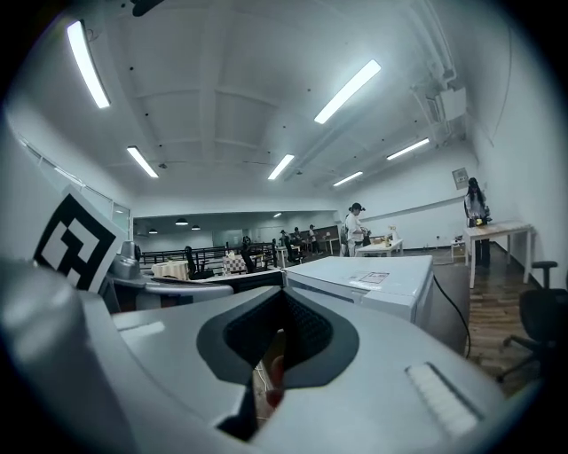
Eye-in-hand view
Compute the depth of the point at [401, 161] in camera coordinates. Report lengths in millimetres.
Roughly 3498 millimetres
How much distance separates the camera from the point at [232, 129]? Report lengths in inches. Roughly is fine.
Roughly 106 inches
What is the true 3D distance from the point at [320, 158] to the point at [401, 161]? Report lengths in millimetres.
Roughly 2882 millimetres
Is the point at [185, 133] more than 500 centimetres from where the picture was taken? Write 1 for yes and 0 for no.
0
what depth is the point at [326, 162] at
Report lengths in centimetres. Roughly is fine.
Roughly 418 centimetres
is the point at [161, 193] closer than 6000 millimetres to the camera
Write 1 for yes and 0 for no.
1
